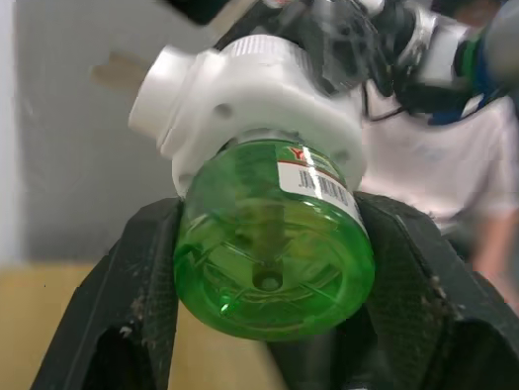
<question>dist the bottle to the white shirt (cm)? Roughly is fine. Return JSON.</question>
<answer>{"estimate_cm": 101}</answer>
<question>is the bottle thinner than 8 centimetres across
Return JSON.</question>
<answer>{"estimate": true}</answer>
